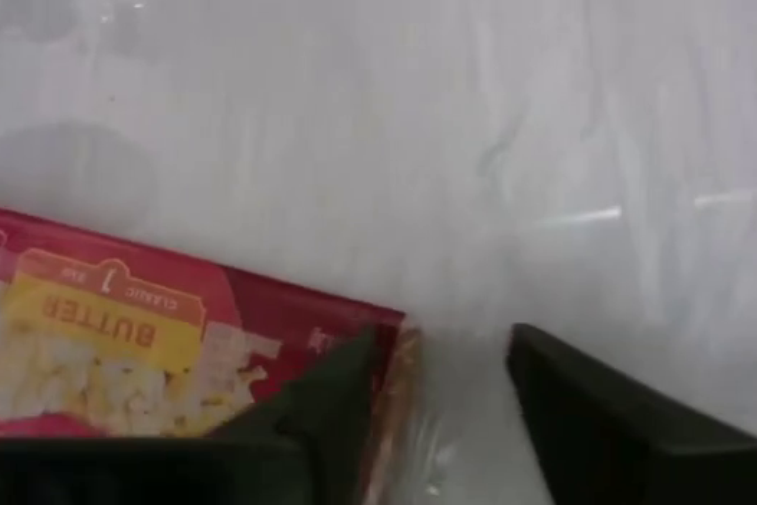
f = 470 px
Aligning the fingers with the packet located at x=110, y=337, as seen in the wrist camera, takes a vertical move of 3mm up.
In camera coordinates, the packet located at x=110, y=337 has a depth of 104mm.
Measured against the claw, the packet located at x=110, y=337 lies left.
